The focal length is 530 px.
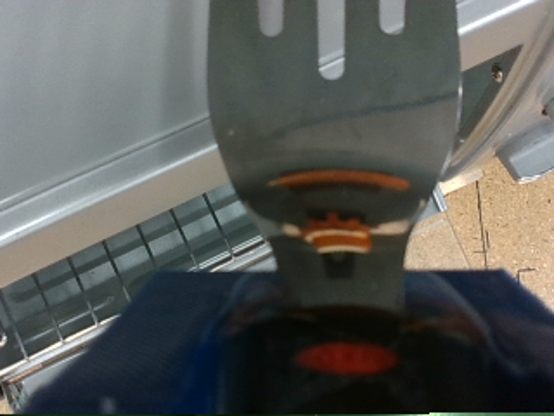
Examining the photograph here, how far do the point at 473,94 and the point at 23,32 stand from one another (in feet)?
0.60

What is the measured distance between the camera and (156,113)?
155 millimetres

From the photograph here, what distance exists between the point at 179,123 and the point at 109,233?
4.6 centimetres

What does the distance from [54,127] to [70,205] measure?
0.02m

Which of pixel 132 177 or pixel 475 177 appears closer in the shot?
pixel 132 177

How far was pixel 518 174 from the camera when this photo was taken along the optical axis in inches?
11.87

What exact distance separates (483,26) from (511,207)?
26.9 cm

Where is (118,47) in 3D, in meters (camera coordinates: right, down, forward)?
(-0.049, -0.047, 0.156)

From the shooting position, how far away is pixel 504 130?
264 mm

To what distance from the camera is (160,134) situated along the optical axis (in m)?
0.16

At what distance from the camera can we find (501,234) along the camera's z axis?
0.41 meters

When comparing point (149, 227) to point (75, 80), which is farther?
point (149, 227)

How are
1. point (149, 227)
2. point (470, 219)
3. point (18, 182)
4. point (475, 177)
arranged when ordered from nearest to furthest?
point (18, 182)
point (149, 227)
point (475, 177)
point (470, 219)

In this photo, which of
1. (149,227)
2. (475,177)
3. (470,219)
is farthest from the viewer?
(470,219)

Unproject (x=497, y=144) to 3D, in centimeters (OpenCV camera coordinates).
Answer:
(11.3, -3.3, 28.3)

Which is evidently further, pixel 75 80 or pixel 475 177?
pixel 475 177

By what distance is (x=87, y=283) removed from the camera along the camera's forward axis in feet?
0.87

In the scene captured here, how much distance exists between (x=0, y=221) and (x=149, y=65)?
6.1cm

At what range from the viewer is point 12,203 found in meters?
0.15

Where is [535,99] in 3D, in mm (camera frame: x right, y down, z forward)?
(111, -48, 237)

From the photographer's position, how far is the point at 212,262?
0.27 m

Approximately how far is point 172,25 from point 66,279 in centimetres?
15.8

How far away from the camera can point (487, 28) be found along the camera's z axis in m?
0.18
